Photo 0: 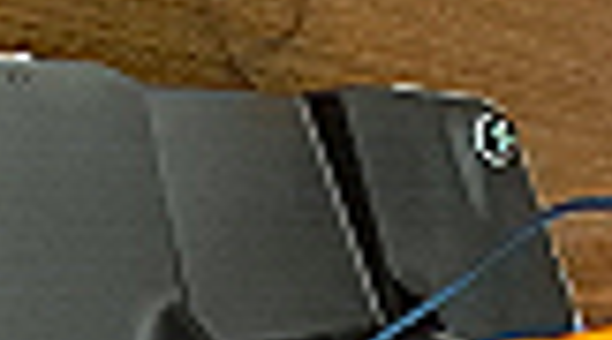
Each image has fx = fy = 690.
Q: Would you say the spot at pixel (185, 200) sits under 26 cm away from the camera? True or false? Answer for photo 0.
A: false
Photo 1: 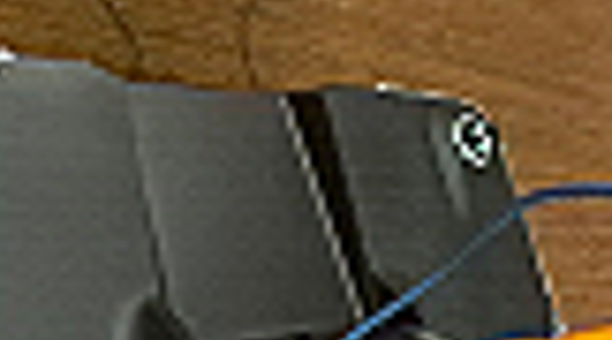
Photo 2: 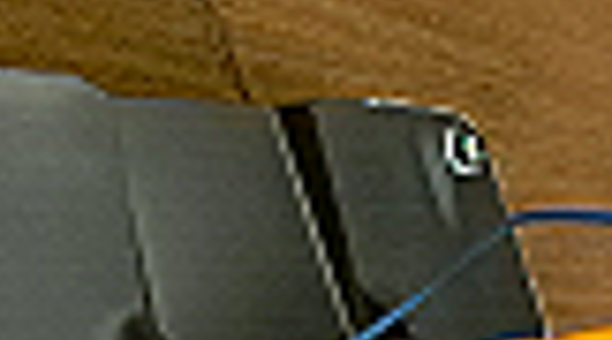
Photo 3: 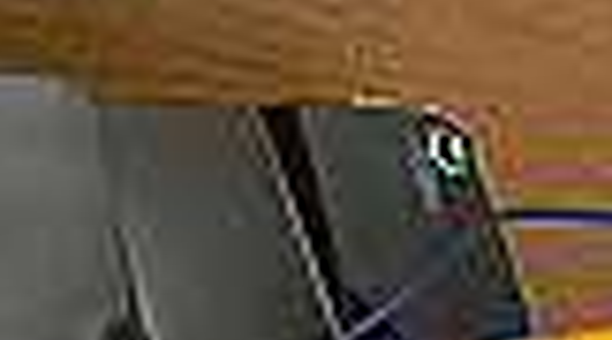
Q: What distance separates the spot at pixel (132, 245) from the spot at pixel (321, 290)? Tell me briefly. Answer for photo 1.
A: About 19 cm.
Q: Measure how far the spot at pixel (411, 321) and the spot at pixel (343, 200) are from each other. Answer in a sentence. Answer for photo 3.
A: It's about 13 cm.
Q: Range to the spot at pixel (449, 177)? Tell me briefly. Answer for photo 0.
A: 67 cm, roughly.
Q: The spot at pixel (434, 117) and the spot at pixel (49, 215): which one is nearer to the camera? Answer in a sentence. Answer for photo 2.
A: The spot at pixel (49, 215) is nearer.
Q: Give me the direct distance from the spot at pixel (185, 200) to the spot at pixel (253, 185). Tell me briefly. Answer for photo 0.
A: Straight line: 7 cm.
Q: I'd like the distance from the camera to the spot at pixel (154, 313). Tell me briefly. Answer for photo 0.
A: Looks like 45 cm.
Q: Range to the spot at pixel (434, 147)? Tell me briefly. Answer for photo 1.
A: Depth: 69 cm.
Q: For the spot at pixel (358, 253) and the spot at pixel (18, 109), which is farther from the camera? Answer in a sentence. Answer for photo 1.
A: The spot at pixel (358, 253), it's more distant.
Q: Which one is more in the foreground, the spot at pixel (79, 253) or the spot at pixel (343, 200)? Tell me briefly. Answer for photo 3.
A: Looks like the spot at pixel (79, 253).
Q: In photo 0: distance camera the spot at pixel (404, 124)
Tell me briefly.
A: Roughly 67 cm from the viewpoint.
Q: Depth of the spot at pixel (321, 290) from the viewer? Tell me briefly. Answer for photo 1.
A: 59 cm.
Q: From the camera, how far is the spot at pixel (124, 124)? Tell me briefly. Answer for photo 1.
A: 51 cm or so.
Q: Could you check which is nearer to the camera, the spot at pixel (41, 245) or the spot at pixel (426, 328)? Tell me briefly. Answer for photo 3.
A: the spot at pixel (41, 245)
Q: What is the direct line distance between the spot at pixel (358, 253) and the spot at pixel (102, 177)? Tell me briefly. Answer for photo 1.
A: Close to 23 cm.
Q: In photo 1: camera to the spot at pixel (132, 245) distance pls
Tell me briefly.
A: 47 cm.
